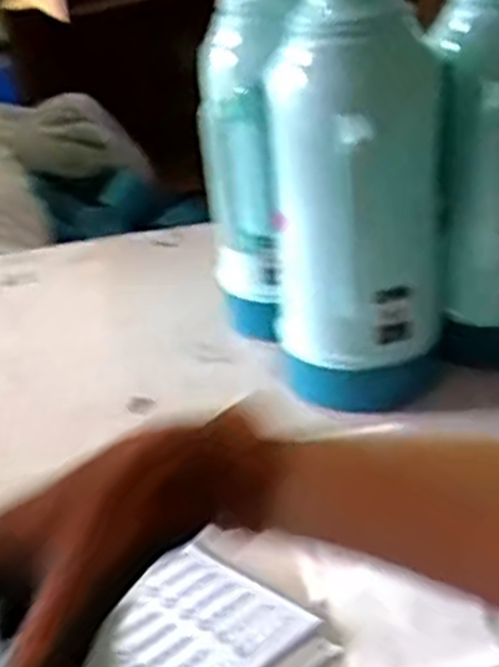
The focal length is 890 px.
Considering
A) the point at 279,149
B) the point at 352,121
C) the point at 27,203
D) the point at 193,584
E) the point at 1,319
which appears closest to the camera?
the point at 193,584

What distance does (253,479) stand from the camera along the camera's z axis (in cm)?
34.6

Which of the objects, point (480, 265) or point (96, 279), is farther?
point (96, 279)

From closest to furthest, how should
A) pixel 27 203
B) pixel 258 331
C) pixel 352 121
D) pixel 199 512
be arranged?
pixel 199 512, pixel 352 121, pixel 258 331, pixel 27 203

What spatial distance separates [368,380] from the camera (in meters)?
0.895

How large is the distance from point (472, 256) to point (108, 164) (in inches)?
46.54

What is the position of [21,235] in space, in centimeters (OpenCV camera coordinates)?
(-39.3, -16.8, 153.6)

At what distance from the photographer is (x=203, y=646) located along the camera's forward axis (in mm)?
595

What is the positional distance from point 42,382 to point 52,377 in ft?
0.045

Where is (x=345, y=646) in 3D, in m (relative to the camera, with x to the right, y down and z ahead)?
(0.067, 0.216, 0.602)

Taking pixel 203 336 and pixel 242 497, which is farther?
pixel 203 336

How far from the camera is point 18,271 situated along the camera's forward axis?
128.5 cm

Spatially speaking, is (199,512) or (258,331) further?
(258,331)

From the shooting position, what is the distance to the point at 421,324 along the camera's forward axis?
873mm

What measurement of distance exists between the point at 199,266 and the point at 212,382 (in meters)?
0.272

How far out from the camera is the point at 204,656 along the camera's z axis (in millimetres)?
588

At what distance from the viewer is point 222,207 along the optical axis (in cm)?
98.2

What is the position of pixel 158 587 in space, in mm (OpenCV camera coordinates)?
(-67, 189, 645)

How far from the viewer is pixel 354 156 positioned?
77.2 centimetres

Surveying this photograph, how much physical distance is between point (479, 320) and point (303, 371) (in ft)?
0.648

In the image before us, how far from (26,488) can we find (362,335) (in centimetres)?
35.7

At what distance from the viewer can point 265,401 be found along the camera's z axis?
0.341 m

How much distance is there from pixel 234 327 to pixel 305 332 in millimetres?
173
